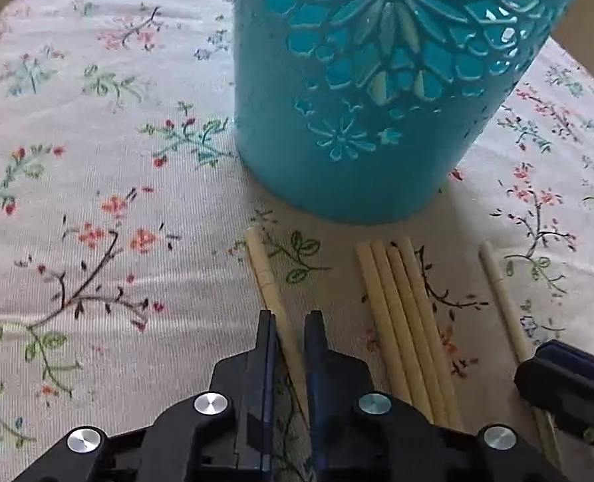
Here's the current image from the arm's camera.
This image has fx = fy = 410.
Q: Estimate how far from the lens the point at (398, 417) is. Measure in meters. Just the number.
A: 0.076
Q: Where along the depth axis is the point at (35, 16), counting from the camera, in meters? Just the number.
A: 0.203
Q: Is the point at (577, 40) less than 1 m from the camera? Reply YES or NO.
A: YES
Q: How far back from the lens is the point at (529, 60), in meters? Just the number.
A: 0.101
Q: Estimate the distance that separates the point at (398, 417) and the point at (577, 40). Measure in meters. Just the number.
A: 0.900
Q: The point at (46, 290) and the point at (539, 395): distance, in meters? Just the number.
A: 0.175
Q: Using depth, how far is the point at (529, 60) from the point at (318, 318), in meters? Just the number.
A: 0.102
